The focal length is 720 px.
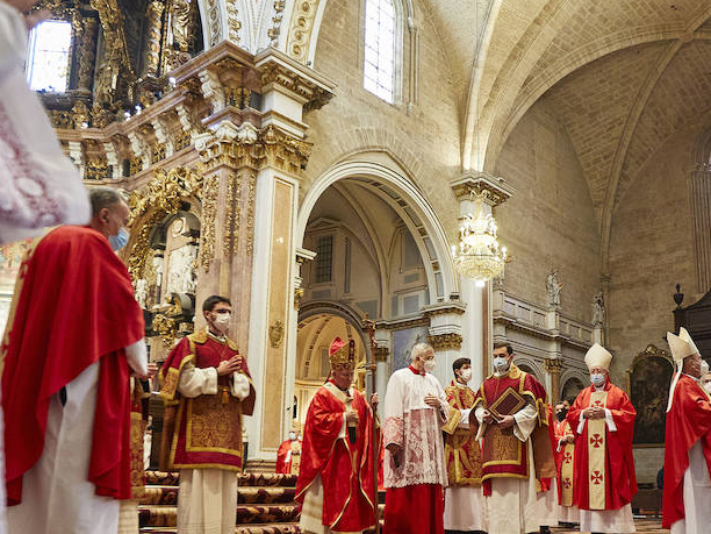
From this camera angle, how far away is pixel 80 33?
1711 cm

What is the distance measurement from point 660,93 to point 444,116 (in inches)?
273

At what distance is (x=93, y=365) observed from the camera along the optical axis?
10.4 feet

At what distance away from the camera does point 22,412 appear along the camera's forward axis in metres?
3.07

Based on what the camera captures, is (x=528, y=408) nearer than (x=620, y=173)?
Yes

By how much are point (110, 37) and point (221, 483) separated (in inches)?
501

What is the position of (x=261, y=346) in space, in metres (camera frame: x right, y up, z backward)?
(-1.35, -1.22, -11.05)

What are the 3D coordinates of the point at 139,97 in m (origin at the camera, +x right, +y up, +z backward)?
(-3.93, 3.10, -14.61)

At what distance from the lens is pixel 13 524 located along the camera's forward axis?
124 inches

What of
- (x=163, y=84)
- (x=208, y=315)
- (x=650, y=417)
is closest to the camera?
(x=208, y=315)

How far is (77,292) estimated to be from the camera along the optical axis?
10.3 ft

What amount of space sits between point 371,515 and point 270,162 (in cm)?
700

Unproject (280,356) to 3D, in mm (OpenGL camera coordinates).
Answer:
(-1094, -1405, -11234)

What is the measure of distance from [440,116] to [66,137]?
7.53m

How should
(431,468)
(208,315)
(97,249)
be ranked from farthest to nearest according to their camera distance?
(431,468) > (208,315) > (97,249)

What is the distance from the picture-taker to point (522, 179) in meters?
17.8

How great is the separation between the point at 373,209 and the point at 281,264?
15.2 feet

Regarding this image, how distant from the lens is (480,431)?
721 cm

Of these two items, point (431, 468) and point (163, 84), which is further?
point (163, 84)

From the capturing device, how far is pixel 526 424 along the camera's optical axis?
701 centimetres

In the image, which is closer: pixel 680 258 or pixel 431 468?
pixel 431 468

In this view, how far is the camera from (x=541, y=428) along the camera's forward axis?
7.36 metres

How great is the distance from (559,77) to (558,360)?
22.2 ft
